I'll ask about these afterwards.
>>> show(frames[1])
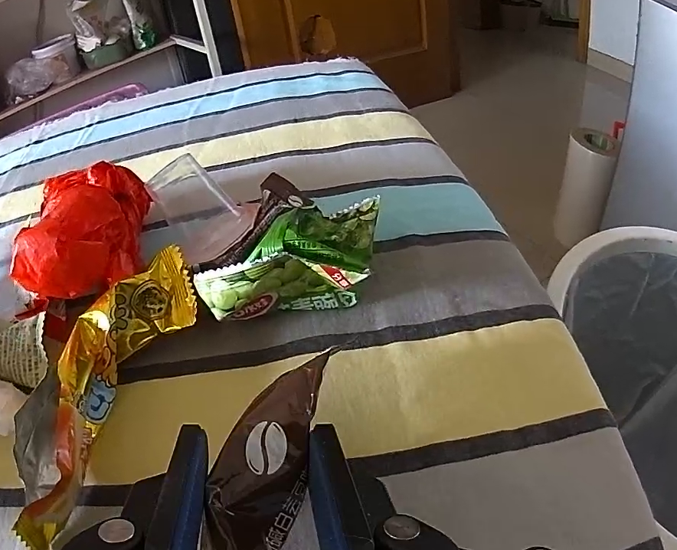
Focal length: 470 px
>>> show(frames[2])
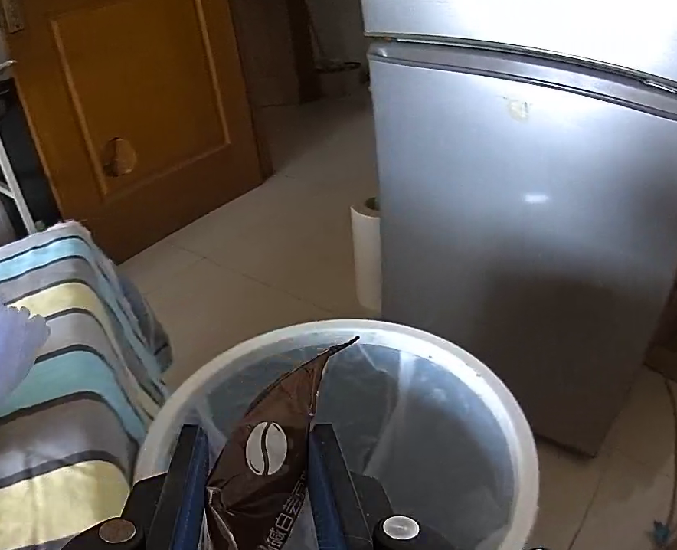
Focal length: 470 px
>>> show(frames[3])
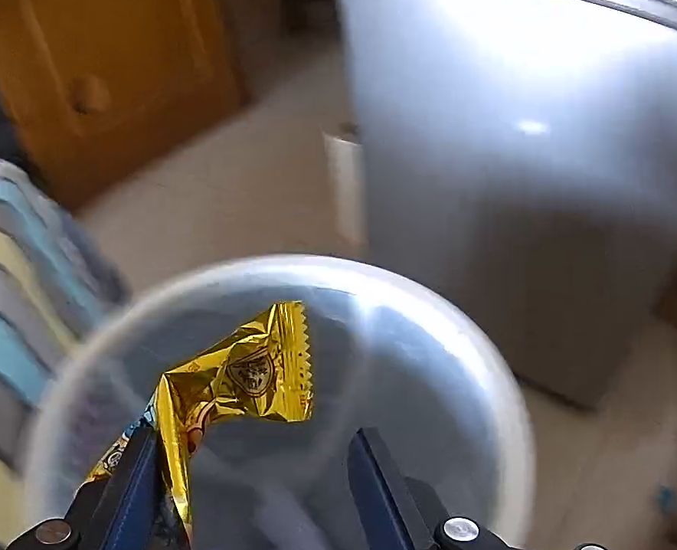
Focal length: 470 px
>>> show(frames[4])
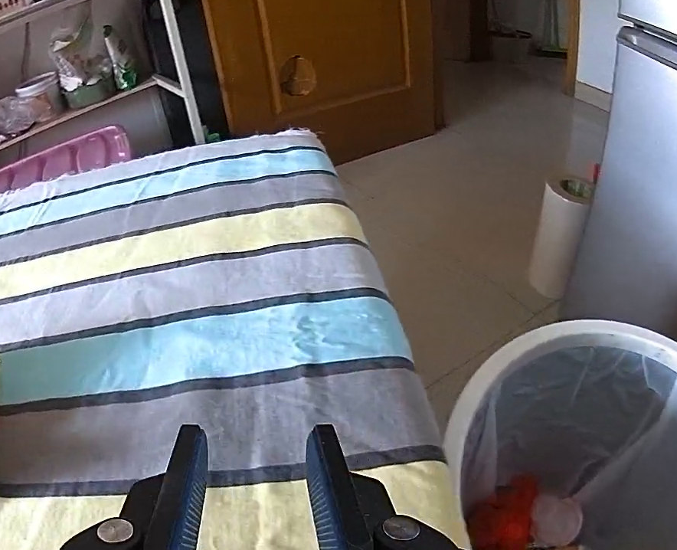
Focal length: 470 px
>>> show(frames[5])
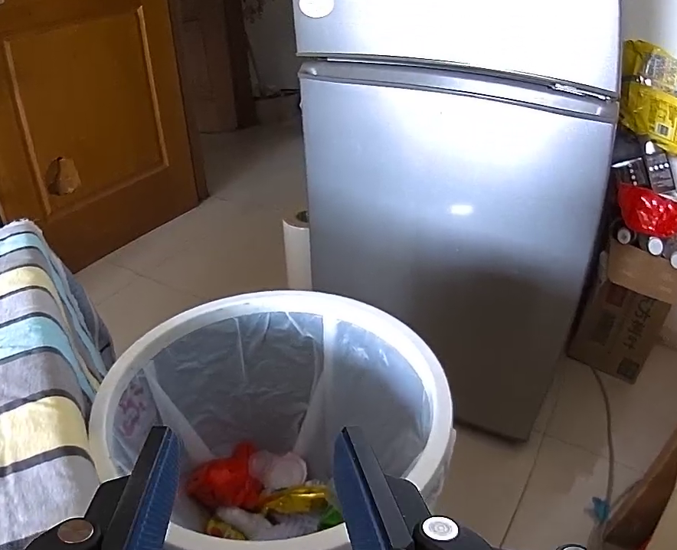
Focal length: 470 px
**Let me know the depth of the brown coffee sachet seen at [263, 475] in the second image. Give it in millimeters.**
108

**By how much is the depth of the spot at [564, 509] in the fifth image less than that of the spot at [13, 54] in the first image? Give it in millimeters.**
338

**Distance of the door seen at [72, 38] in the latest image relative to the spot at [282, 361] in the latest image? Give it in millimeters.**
1316

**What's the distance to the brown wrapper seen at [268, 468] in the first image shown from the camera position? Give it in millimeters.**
108

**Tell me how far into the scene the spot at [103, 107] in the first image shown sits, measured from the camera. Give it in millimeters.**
408

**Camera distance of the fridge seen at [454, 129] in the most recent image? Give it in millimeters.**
612

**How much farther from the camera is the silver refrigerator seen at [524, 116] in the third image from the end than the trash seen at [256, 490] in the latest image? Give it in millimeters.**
88

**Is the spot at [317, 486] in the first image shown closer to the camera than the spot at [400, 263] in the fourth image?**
Yes

